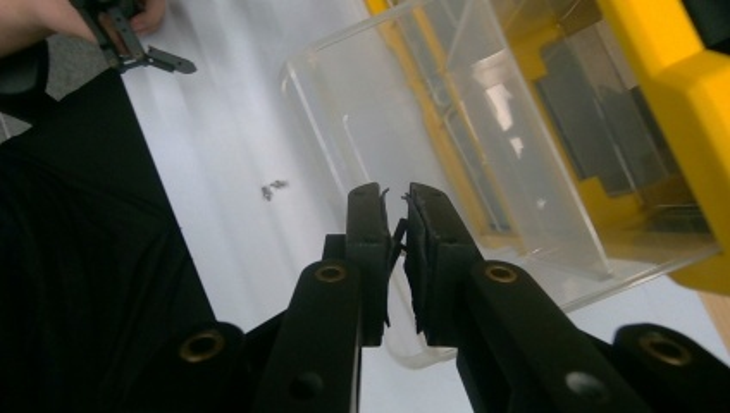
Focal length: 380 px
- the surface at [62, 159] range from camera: 48.5 centimetres
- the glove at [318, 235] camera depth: not visible
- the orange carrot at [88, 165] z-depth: orange carrot not found
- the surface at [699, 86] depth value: 10.9 centimetres
